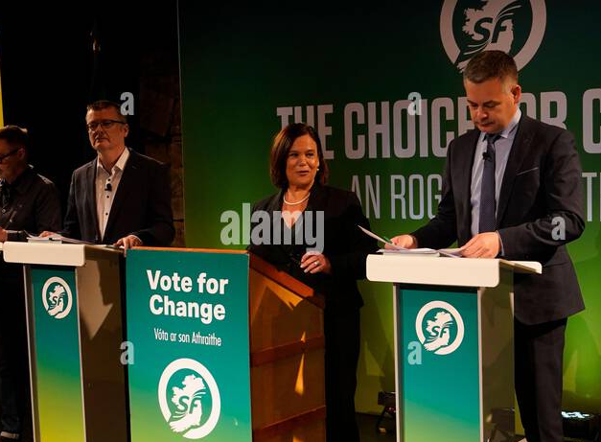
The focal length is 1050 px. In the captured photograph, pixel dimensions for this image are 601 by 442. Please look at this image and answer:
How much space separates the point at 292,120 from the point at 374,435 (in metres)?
1.90

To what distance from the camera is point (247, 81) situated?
251 inches

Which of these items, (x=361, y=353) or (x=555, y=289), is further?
(x=361, y=353)

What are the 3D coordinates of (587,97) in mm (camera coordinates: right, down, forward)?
(1397, -601, 5206)

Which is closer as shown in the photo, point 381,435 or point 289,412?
point 289,412

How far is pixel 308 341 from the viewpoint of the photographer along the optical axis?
373 cm

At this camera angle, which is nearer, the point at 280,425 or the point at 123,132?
the point at 280,425

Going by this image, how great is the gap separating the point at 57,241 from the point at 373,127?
7.33 feet

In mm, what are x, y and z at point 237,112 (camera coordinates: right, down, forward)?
(-387, -659, 6440)

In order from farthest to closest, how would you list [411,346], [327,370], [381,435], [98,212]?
1. [381,435]
2. [98,212]
3. [327,370]
4. [411,346]

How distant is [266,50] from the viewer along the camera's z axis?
20.7 feet

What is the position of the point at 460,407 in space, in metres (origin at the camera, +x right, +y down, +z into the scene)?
(0.47, 0.55, 3.09)

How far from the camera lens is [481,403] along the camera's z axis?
304 cm

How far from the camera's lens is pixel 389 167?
19.3ft

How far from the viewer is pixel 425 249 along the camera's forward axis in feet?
10.3

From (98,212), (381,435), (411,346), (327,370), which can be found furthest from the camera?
(381,435)

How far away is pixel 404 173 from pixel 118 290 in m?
2.12

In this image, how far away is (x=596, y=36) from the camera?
5.18 meters

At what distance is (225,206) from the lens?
6.52 m

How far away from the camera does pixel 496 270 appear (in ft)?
9.58

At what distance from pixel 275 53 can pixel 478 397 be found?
3.61 m

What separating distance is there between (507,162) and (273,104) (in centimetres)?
305

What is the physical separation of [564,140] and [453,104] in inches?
89.8
